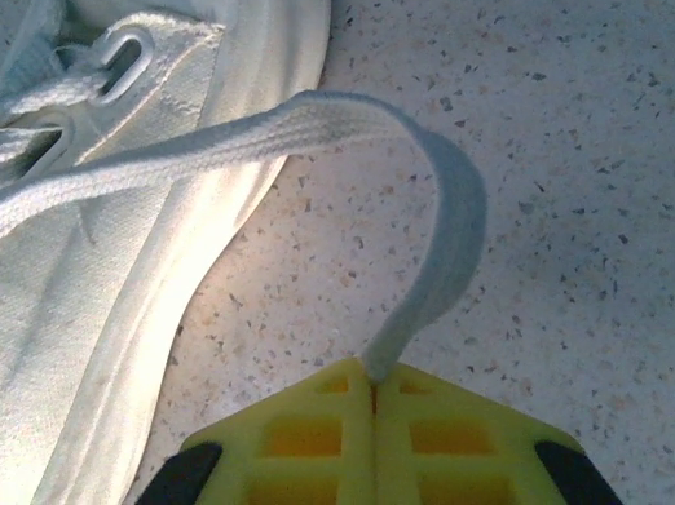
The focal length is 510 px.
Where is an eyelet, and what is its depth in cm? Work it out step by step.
Location: (118, 58)
Endpoints: (116, 100), (134, 27)
Apparent span = √((134 − 116)² + (100 − 27)²) = 75 px
Physical span ≈ 2.0 cm
Distance = focal length × physical span ÷ apparent span = 510 × 2.0 ÷ 75 = 13.6 cm
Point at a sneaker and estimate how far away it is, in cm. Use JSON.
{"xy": [141, 118], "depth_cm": 13.6}
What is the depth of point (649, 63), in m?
0.14
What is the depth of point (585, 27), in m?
0.15
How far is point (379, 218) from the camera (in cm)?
16.4
